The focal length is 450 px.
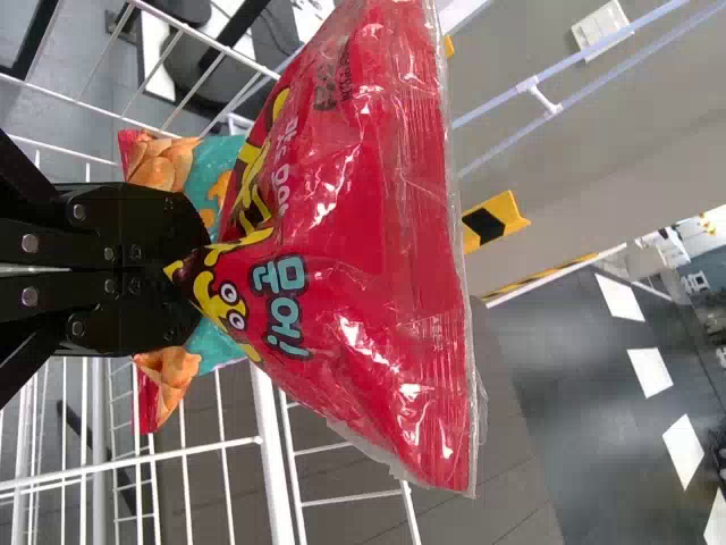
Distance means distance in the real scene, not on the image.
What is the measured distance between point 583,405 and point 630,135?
3.123 meters

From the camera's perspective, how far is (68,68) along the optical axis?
134.0 cm

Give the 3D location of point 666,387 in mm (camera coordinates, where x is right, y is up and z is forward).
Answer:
(3926, -1544, 5692)

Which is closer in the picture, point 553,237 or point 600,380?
point 553,237

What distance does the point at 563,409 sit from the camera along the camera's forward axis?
3.289 m

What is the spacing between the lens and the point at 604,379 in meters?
4.189

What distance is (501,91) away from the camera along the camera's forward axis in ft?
4.363

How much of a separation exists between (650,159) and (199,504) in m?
1.202

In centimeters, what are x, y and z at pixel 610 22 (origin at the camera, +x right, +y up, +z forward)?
(64.0, 63.3, 113.5)

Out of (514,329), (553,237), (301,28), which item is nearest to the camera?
(553,237)

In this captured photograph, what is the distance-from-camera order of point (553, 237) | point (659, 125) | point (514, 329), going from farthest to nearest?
point (514, 329)
point (553, 237)
point (659, 125)

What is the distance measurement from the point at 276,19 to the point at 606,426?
3.898 metres

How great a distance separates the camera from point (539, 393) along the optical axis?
3.119m

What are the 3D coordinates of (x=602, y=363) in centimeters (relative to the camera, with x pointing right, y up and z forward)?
(237.0, -94.3, 435.6)

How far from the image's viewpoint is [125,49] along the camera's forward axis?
1511 mm

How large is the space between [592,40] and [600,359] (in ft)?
12.985

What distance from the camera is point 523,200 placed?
1250 millimetres

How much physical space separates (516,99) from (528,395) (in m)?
2.289

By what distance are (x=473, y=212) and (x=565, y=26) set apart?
565 millimetres

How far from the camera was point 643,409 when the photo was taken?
465.5 cm

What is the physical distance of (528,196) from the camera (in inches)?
48.84

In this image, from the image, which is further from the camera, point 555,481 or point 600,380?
point 600,380

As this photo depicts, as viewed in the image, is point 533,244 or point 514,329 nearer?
point 533,244
